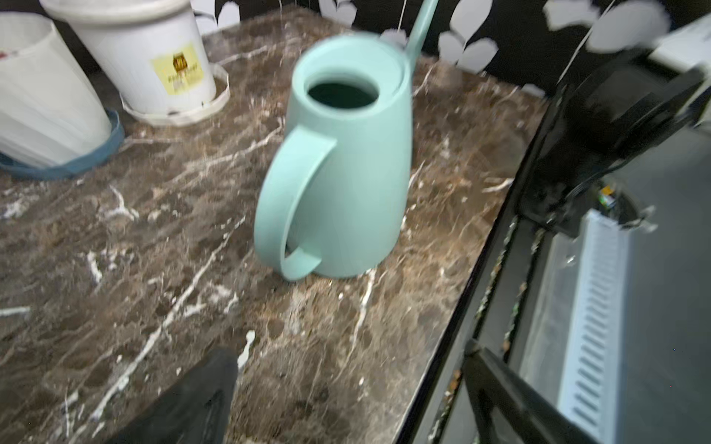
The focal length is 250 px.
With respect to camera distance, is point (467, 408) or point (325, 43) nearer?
point (325, 43)

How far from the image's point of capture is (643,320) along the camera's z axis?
0.832 feet

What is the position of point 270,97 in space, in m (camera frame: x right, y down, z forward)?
(-0.142, -0.198, 0.450)

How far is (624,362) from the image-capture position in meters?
0.231

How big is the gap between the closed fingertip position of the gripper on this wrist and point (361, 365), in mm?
146

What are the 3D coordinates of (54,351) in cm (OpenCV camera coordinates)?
(-25.4, 11.0, 21.5)

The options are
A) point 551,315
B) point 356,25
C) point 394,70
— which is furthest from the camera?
point 356,25

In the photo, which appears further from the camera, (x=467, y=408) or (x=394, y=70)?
(x=467, y=408)

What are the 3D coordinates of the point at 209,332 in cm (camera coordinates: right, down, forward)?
(-12.8, 10.1, 22.9)

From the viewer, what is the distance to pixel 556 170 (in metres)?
0.333

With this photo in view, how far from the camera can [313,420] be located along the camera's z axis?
0.197 meters

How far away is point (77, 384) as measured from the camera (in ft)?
0.664

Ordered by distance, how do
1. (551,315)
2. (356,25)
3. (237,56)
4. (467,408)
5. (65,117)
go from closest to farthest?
(467,408), (551,315), (65,117), (237,56), (356,25)

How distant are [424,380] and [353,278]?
0.350ft

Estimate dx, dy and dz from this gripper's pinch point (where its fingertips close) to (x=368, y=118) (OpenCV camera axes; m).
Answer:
(0.012, -0.106, 0.059)

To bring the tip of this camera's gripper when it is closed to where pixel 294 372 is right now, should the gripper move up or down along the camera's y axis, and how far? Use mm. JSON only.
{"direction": "down", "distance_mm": 77}

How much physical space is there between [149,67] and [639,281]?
642 mm

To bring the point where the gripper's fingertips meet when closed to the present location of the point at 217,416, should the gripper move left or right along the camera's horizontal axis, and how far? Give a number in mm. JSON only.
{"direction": "left", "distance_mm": 44}

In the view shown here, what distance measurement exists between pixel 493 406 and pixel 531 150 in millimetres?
437

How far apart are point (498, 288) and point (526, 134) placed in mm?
291

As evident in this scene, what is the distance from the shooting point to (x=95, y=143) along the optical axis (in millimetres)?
331

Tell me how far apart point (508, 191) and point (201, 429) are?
397 mm

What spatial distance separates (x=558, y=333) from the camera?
24.3 centimetres

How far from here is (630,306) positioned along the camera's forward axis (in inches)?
10.30

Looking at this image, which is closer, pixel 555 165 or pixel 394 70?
pixel 394 70

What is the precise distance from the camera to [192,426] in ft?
0.238

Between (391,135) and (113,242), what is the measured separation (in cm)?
31.7
